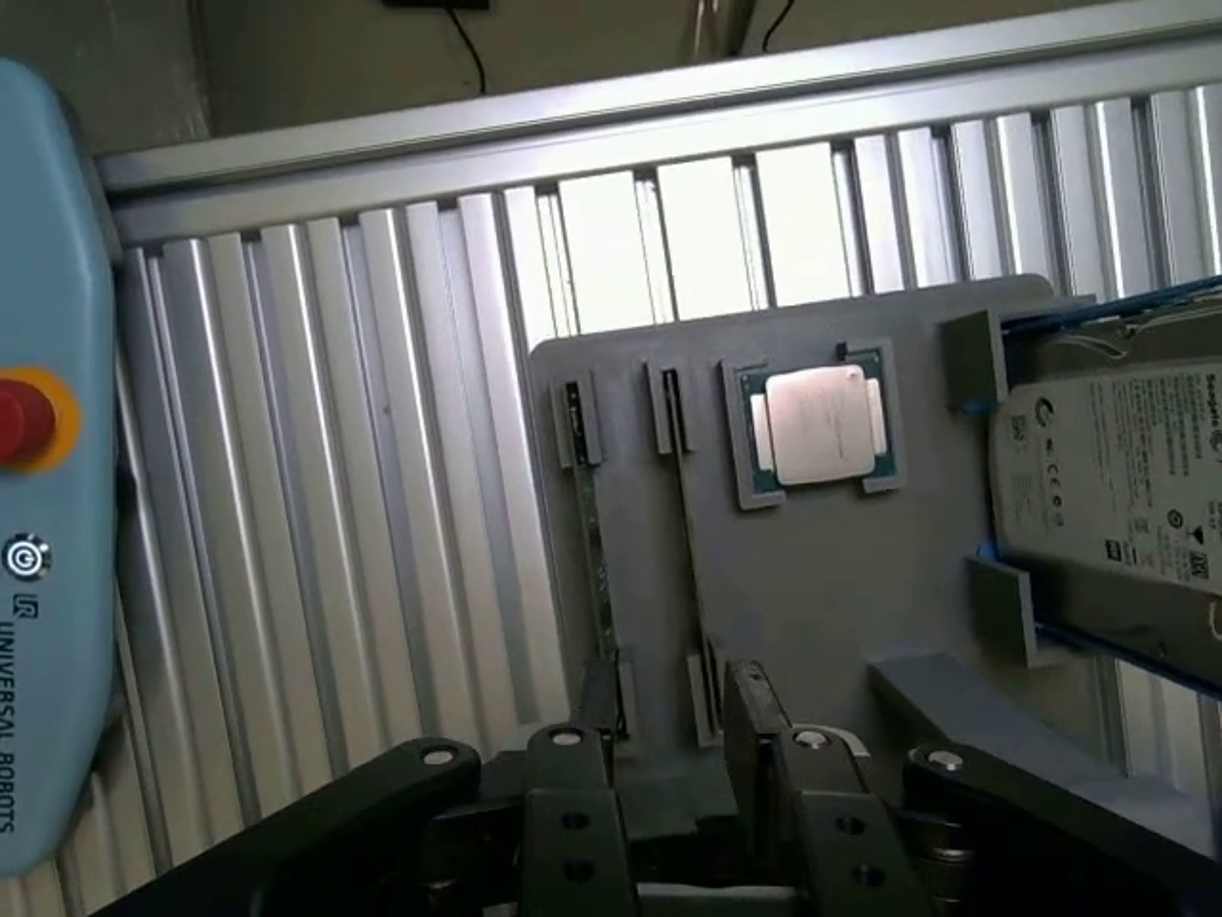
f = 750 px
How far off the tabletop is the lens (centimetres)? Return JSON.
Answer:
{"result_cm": 30.6}
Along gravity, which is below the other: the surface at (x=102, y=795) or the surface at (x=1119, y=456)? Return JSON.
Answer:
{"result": "surface at (x=102, y=795)"}
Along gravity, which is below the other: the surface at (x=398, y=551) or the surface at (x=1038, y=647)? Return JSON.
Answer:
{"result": "surface at (x=398, y=551)"}
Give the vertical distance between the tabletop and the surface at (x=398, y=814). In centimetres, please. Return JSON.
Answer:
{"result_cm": 21.8}
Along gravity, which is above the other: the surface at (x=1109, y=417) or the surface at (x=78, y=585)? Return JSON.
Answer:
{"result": "surface at (x=1109, y=417)"}
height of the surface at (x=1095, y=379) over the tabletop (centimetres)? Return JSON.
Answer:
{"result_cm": 8.2}
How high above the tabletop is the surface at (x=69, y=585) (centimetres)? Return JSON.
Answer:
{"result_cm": 3.9}
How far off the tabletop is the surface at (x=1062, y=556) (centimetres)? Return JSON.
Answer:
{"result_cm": 5.5}
